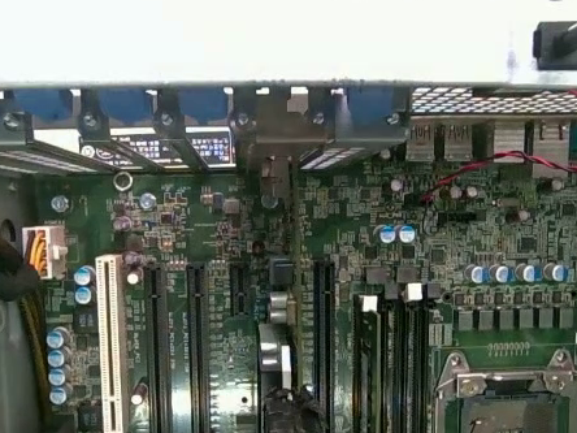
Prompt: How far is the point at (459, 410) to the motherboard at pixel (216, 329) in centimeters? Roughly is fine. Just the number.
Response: 13

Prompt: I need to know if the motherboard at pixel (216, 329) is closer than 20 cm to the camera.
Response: No.

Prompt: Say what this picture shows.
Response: It shows the inside of a computer case from above, with a green motherboard and its expansion slots.

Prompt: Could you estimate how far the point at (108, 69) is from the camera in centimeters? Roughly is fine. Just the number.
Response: 10

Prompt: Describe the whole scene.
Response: A green circuit board covered in chips, capacitors and slots sits inside an open metal computer case. The case's rear panel, with slot openings and perforated vents, runs along the top, and a thin red wire crosses the upper right. One long white slot stands on the left among several black ones, and part of a metal-framed processor socket shows at the lower right.

